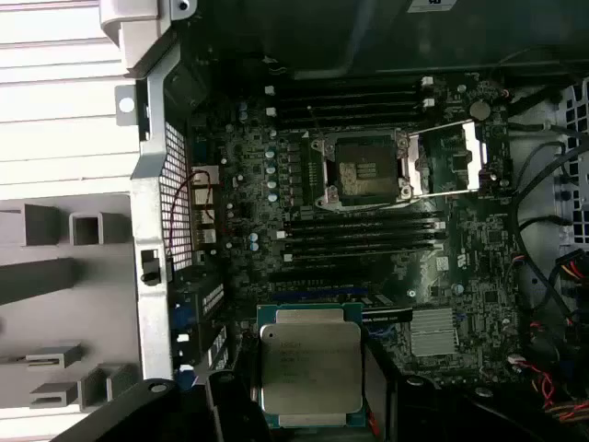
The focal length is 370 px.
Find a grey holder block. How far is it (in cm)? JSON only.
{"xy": [56, 395], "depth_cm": 34.0}
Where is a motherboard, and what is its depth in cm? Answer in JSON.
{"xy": [348, 191], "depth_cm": 35.3}
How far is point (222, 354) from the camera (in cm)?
32.1
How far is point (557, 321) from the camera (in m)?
0.35
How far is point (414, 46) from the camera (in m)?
0.30
